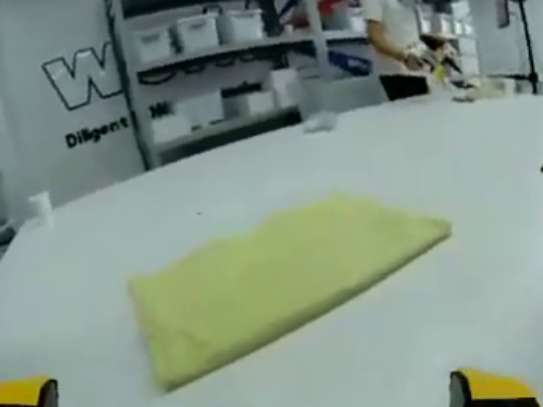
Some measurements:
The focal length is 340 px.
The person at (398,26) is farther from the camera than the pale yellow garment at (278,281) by 4.2 feet.
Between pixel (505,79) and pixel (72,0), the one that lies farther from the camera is pixel (72,0).
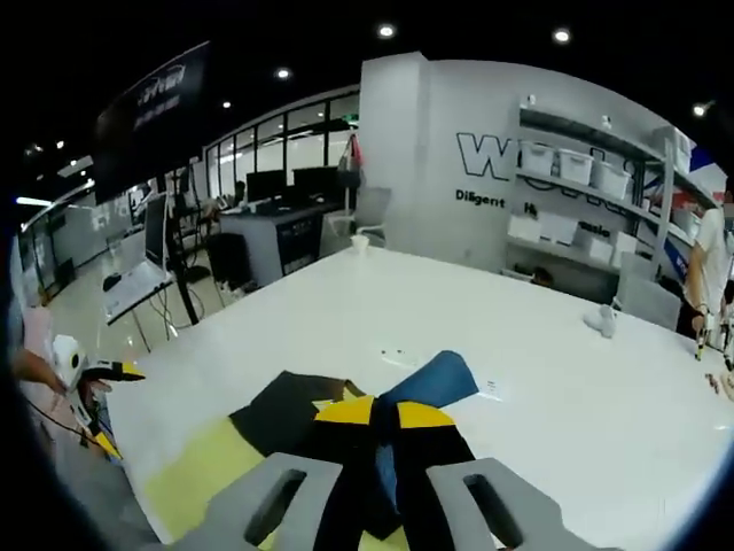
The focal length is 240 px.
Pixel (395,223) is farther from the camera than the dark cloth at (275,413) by 7.3 feet.
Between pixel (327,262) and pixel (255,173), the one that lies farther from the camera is pixel (255,173).
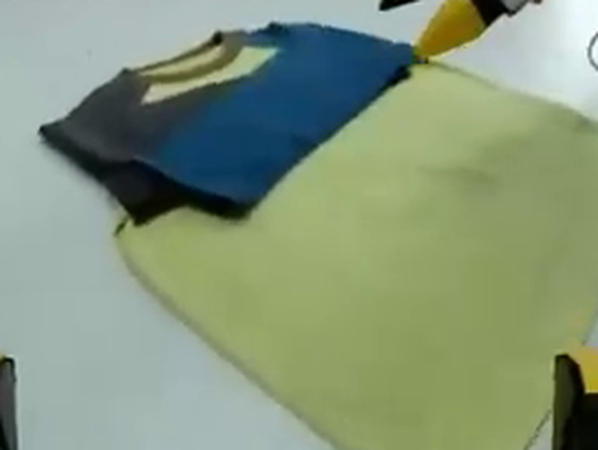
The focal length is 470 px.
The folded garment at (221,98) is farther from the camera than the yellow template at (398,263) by 0.4 feet.
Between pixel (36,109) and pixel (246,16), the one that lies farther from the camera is pixel (246,16).
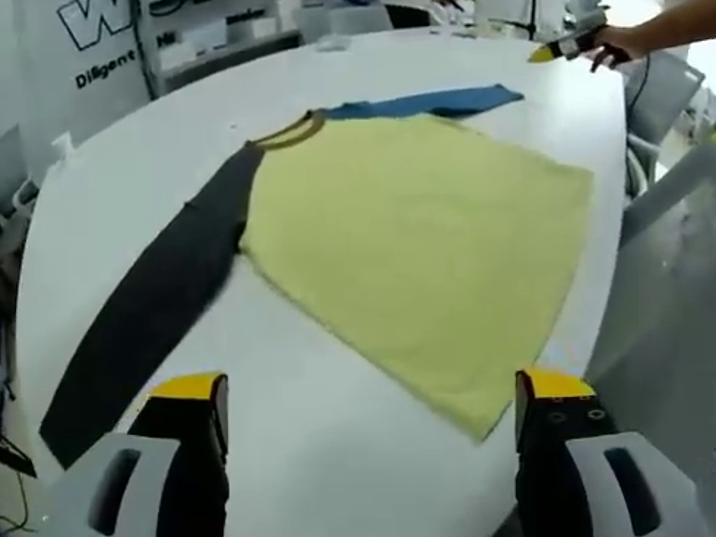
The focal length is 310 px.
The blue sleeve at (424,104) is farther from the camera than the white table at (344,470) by 1.1 feet.
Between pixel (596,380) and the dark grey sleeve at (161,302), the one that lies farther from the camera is the dark grey sleeve at (161,302).
